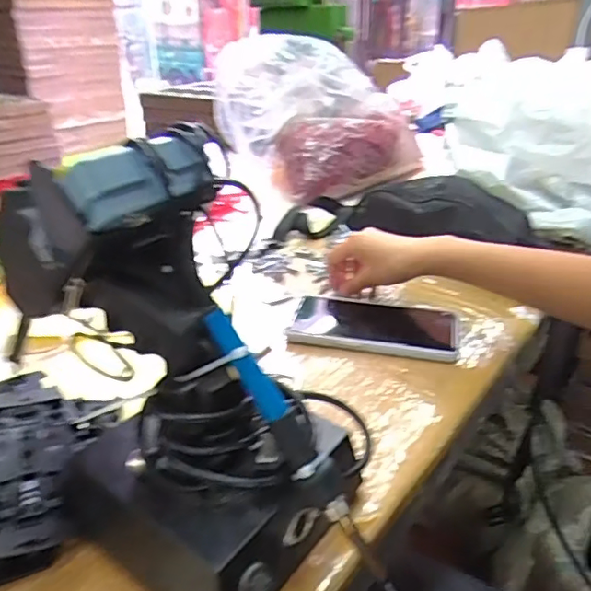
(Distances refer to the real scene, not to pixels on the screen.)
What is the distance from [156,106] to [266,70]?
960 mm

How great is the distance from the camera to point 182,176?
26.9cm

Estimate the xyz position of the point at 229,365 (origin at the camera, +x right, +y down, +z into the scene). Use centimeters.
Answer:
(-3.5, 3.7, 29.0)

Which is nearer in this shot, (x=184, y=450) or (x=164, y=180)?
(x=164, y=180)

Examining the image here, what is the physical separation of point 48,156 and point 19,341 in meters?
2.305

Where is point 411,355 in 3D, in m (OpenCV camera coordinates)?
(0.106, 0.055, 0.496)

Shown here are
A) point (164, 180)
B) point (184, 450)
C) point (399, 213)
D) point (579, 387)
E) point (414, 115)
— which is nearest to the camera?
point (164, 180)

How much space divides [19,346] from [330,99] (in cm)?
64.2

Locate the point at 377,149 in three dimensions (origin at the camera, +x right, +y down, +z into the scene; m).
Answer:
(0.133, -0.236, 0.879)

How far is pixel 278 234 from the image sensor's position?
76.4 cm

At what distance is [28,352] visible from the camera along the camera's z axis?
0.446 metres

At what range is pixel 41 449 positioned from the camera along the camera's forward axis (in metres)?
0.352

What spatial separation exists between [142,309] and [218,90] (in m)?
0.751

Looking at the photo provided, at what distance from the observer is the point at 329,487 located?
0.291 m

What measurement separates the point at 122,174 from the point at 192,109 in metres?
1.597

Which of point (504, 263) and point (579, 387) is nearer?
point (504, 263)

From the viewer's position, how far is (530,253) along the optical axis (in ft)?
1.552

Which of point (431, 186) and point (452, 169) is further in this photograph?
point (452, 169)

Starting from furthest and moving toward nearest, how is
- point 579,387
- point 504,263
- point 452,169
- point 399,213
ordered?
point 579,387 > point 452,169 > point 399,213 > point 504,263

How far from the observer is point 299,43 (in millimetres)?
959

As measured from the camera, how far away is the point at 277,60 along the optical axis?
0.967 metres

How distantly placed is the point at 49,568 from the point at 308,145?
69.8cm

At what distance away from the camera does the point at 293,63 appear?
966 millimetres
